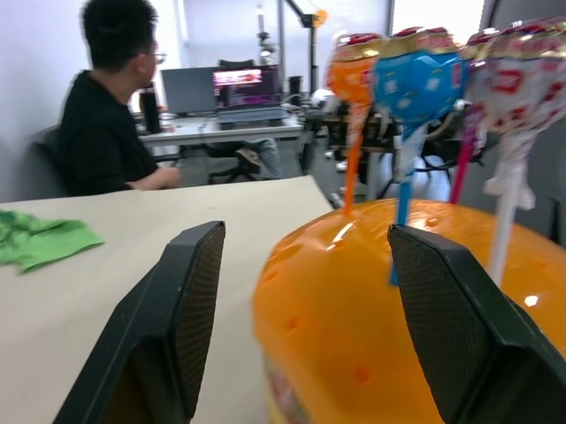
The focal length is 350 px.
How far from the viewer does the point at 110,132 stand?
0.957m

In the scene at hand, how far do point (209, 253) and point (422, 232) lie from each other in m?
0.055

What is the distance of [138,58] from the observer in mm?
989

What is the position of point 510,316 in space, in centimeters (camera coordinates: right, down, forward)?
(4.1, 1.9, 6.2)

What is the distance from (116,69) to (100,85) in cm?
6.3

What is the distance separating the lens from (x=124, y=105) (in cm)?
103.2

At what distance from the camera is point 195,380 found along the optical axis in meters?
0.072

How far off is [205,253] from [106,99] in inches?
41.88

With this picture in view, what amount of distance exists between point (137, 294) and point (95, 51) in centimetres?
110.3

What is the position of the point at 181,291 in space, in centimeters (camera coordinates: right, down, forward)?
(-1.9, 1.5, 6.5)

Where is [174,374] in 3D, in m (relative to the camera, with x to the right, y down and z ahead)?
(-0.020, 0.029, 0.063)

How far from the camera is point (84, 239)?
604mm

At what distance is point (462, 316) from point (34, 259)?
642mm

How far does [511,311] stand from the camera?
6.3 cm

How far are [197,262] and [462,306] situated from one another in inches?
2.08

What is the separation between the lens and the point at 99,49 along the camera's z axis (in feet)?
3.082

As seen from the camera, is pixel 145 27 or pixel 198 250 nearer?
pixel 198 250

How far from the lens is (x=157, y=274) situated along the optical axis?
0.229 ft

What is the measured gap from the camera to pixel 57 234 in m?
0.615
